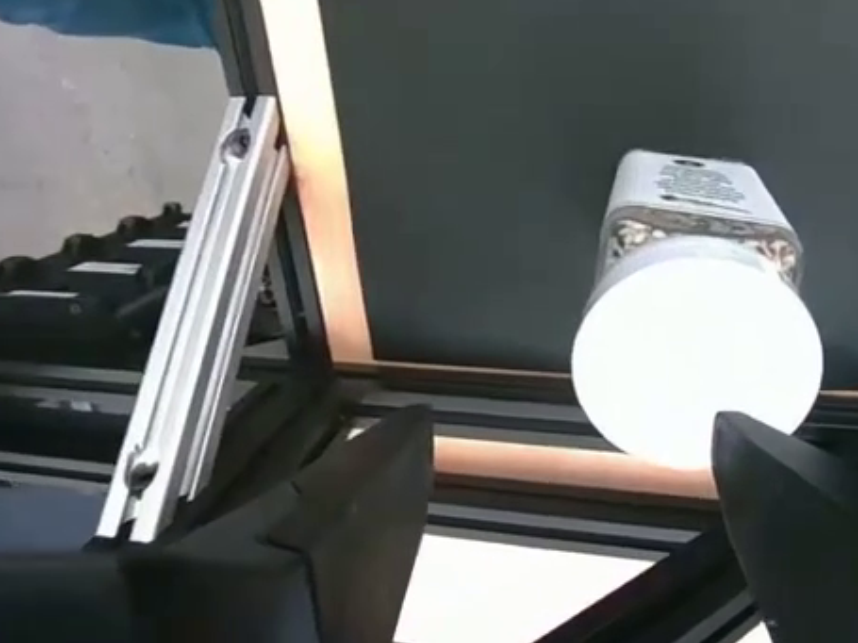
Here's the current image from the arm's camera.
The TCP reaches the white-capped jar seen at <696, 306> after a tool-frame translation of 2.0cm to the right, 2.2cm up and 0.4cm forward.
